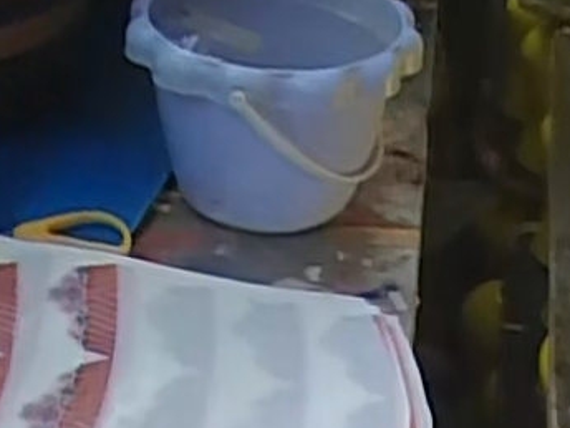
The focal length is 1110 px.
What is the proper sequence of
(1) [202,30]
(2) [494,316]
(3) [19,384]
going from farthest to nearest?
(2) [494,316], (1) [202,30], (3) [19,384]

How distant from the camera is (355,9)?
0.672m

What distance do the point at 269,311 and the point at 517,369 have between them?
0.732 metres

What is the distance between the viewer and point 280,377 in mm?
538

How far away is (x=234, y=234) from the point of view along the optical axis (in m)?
0.636

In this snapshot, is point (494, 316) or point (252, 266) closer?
point (252, 266)

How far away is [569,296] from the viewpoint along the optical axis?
0.734m

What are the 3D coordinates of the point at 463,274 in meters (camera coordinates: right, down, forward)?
(0.199, 0.068, 1.235)

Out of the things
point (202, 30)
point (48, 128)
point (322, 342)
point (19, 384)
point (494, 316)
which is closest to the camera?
point (19, 384)

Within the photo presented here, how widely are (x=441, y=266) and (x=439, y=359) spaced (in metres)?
0.105

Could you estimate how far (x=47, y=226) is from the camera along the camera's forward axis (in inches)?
23.65

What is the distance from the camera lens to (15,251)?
23.00 inches

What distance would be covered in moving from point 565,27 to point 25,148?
0.679 meters

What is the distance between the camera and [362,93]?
1.867ft

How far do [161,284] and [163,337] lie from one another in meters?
0.041

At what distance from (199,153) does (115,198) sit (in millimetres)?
135

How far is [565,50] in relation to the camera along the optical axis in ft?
3.819

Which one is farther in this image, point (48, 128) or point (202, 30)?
point (48, 128)

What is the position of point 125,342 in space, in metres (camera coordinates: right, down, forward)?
(-0.078, 0.063, 0.540)

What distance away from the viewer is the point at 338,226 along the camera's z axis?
65.2 centimetres

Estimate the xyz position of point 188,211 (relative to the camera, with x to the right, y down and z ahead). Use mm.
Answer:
(-57, -1, 652)

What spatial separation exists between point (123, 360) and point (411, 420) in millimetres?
141

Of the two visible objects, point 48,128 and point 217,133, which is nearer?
point 217,133
